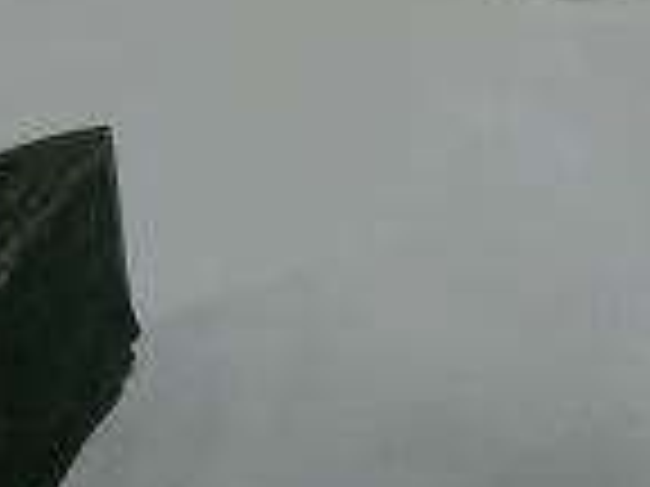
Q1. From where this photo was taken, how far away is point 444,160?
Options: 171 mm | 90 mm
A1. 171 mm

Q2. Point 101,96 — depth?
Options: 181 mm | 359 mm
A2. 181 mm

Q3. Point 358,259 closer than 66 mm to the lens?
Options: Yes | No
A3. No

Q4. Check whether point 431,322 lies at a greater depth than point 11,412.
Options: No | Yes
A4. Yes

